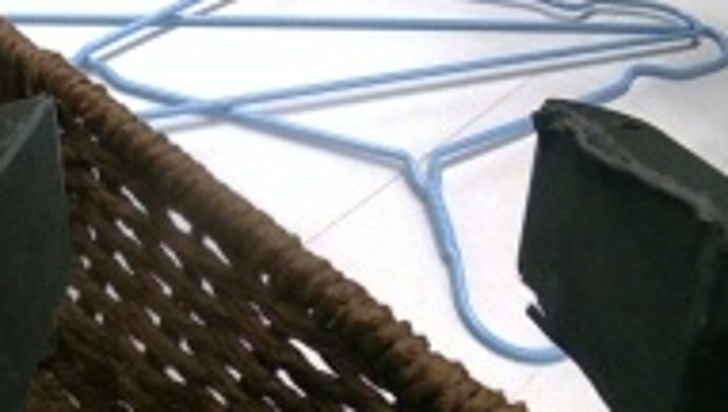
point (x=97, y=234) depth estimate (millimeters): 198
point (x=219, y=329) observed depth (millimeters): 179
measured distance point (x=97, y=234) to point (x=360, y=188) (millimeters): 158
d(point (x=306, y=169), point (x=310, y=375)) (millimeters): 186
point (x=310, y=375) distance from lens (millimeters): 164
